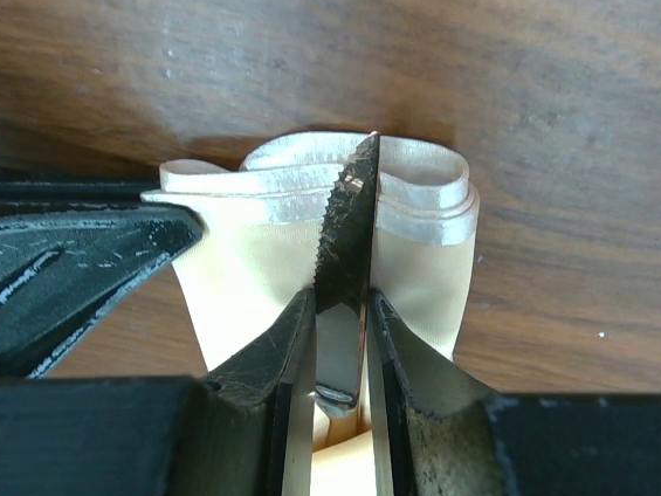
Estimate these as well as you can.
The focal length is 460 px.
How much distance separates the camera from the spot at [376, 303]?
(a) 13 cm (b) 24 cm
a
How far into the scene is the spot at [591, 187], counting from the camera?
(a) 12 cm (b) 5 cm (c) 26 cm
a
Judging from the image, how far is the spot at [591, 187] from the spot at [224, 456]?
(a) 27 cm (b) 11 cm (c) 17 cm
b
How far back from the lens is the spot at [66, 117]?
(a) 13 cm (b) 20 cm
a
Please compute the straight-line distance between the spot at [66, 117] and the spot at [562, 260].
(a) 15 cm (b) 9 cm
a
Estimate the distance from the camera to the spot at [224, 456].
(a) 4 cm (b) 15 cm (c) 8 cm (d) 2 cm
a
